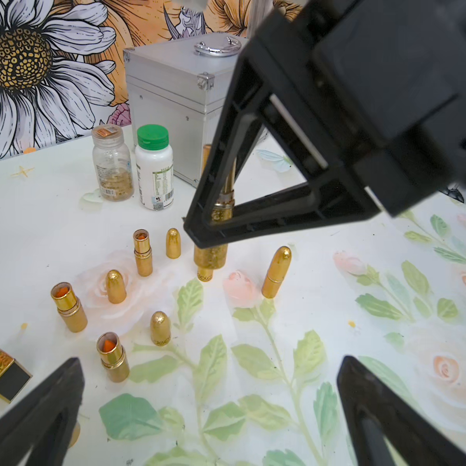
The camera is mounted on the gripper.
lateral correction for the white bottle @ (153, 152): 7.9 centimetres to the left
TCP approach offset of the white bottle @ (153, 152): 28.2 centimetres
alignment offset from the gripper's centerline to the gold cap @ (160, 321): 5.0 centimetres to the left and 9.8 centimetres down
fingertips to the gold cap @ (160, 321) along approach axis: 11.9 centimetres
